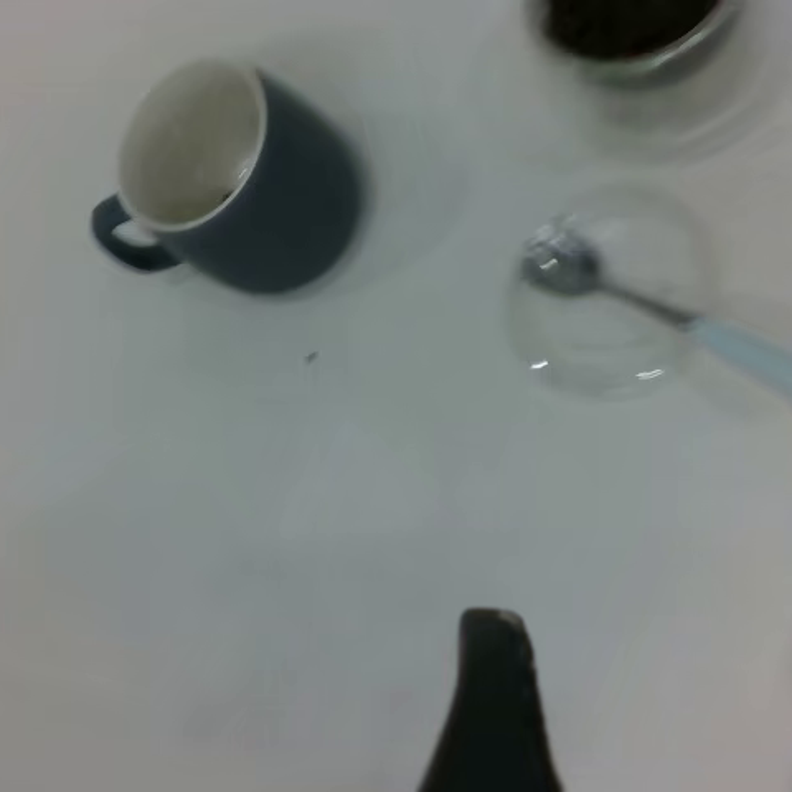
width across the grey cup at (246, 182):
4.5 inches
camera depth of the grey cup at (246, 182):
16.0 inches
